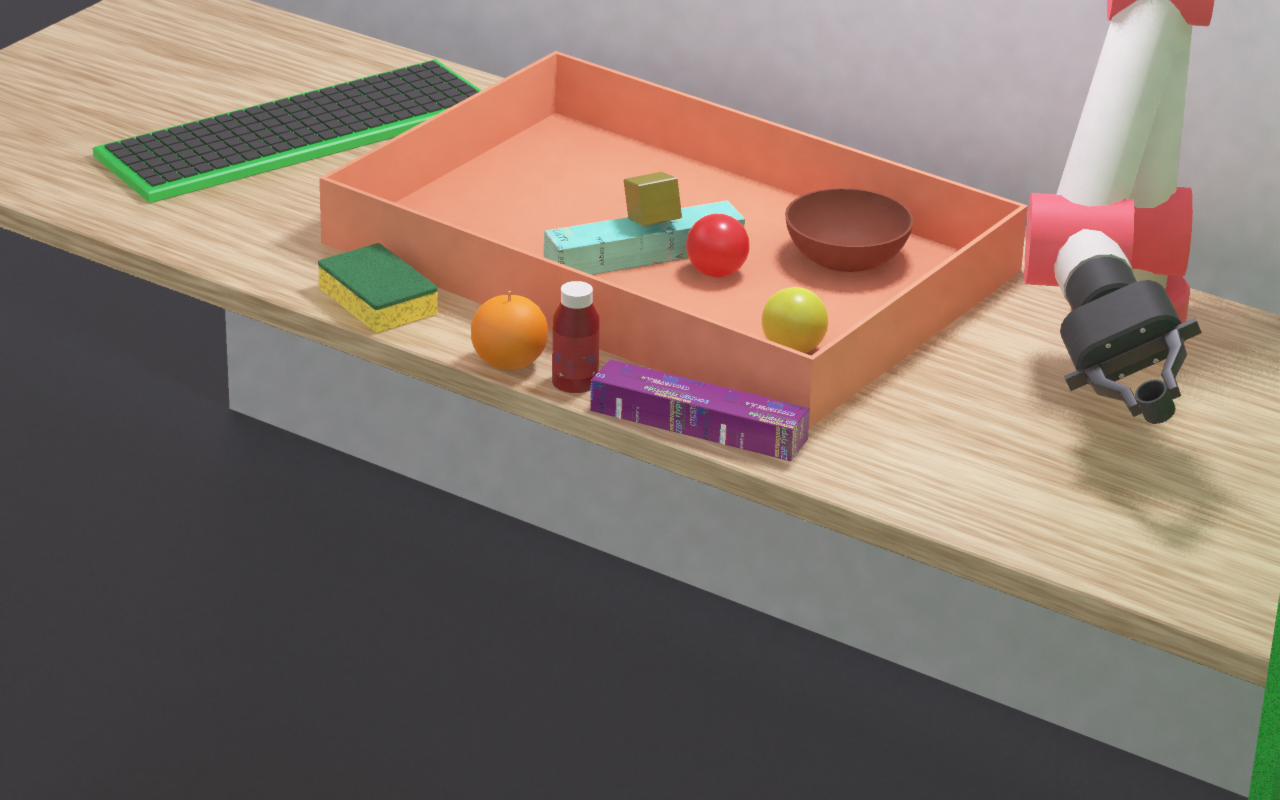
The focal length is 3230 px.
Could you estimate how far pixel (611,142) is from the camera, in m? Round it. Just the number. Answer: 3.5
How far is the bowl at (848,227) from where the picture was taken, in m? Round it. Just the number. Answer: 3.4
Please compute the straight-line distance between the bowl at (848,227) and the cap at (1155,401). Give it in m. Round it. Just the number. Answer: 0.6
What's the camera depth reading for the cap at (1155,401), in m? Round it. Just the number. Answer: 2.9
Measured from the camera, is pixel (465,402) farther than pixel (1071,342)? Reply YES or NO. Answer: YES
